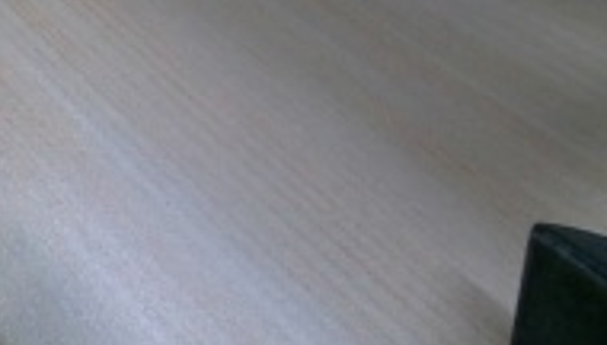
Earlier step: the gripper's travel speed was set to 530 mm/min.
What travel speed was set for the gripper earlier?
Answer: 530 mm/min
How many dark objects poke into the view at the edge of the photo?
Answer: One
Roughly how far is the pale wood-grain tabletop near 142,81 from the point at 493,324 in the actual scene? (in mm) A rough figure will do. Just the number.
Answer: 72
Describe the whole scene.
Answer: A pale, greyish-beige surface with fine diagonal wood-like grain fills nearly the whole view. A dark, angular object, possibly part of the gripper, pokes in at the lower right corner, and the rest of the surface in view is bare.
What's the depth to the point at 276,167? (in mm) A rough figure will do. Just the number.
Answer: 120
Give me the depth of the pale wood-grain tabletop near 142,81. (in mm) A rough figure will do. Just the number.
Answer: 126
